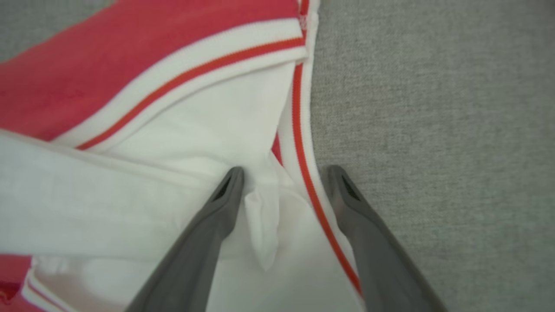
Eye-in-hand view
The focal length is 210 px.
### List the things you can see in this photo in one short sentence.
There is a red and white piece of fabric with striped trim, a plain grey surface, and two dark gripper fingers.

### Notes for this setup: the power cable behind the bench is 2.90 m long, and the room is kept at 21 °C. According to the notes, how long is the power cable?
2.90 m

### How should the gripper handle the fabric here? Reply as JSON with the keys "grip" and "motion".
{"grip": "pinch a fold gently but firmly enough that it doesn't slip", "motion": "lift slowly and avoid tugging so the cloth doesn't stretch or bunch up"}

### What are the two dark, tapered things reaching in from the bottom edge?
The gripper's fingers

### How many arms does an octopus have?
An octopus has eight arms.

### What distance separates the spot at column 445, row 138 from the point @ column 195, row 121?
around 10.9 cm

